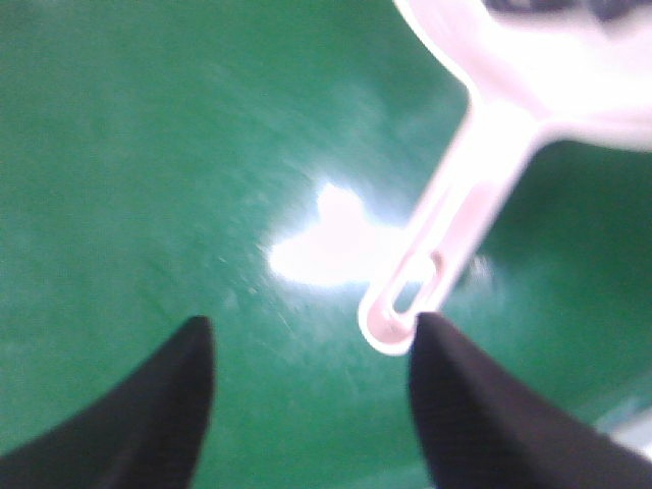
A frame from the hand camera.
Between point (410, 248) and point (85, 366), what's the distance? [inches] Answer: 9.5
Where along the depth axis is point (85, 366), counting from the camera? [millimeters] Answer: 358
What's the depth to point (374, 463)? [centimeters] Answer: 33.9
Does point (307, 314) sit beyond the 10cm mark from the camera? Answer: Yes
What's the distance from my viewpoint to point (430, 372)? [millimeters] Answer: 110
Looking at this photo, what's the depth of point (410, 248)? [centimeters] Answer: 31.3
